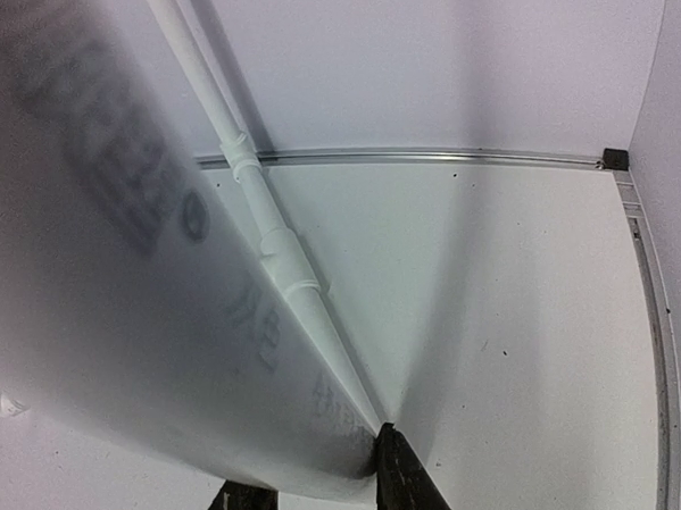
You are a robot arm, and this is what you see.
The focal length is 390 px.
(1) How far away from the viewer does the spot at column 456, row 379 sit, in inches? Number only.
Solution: 10.1
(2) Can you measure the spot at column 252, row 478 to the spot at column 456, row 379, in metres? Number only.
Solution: 0.213
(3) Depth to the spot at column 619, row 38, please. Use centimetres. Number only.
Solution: 25.7
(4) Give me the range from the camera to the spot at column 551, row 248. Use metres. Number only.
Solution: 0.299
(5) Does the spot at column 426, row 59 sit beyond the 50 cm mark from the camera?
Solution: No.
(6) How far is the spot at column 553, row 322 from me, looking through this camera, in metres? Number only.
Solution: 0.262
